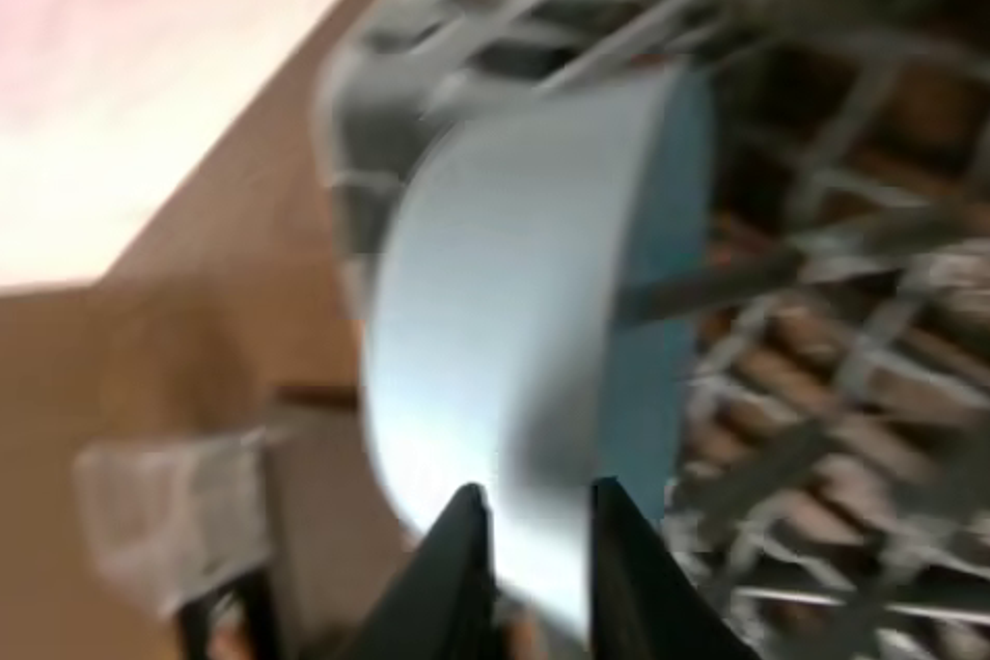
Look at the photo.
The grey dishwasher rack at (905, 337) lies to the gripper's right.
